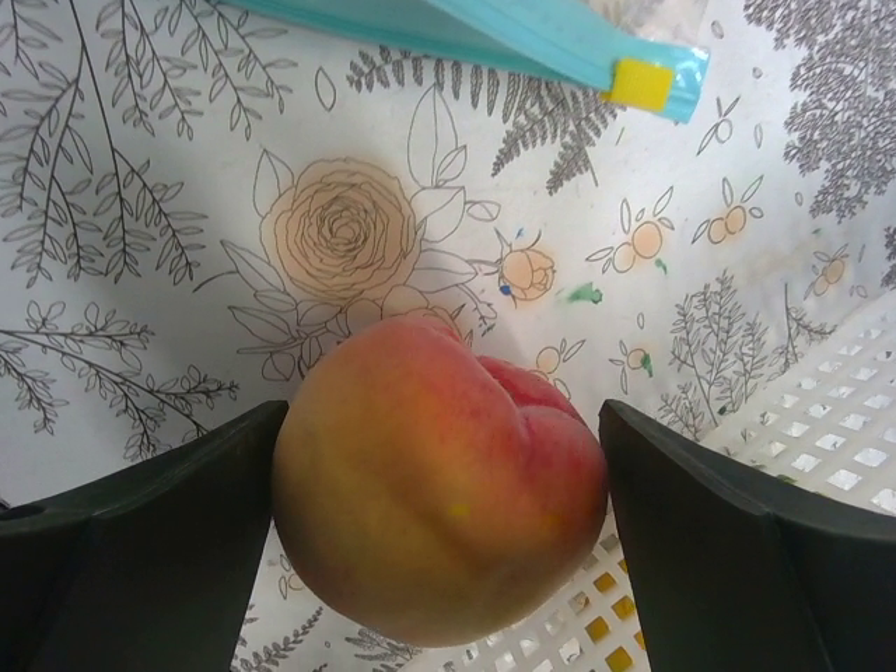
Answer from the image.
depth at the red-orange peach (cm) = 10
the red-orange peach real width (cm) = 7
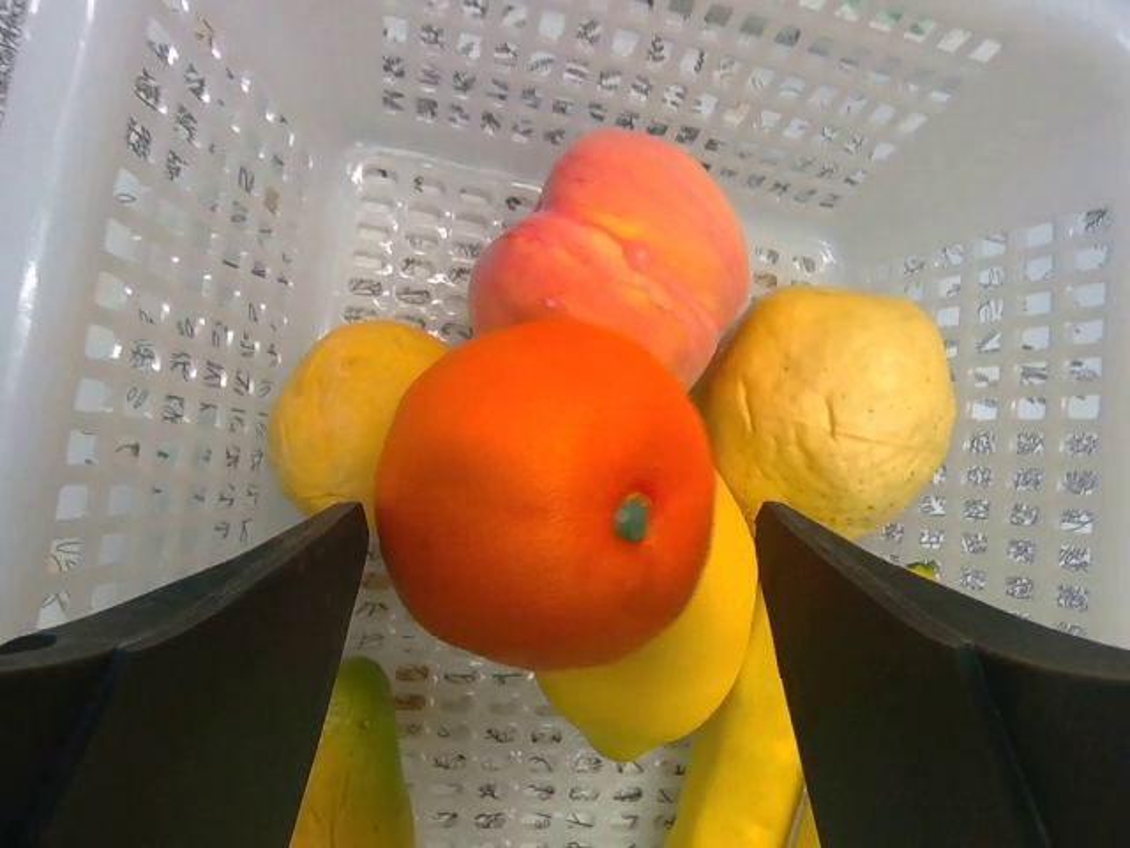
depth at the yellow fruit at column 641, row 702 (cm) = 17
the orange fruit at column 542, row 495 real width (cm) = 7
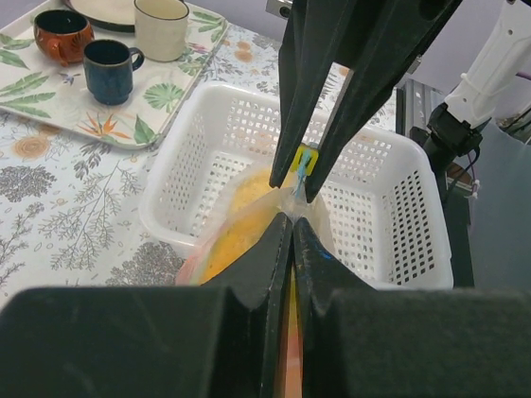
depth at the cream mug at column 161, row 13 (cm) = 64
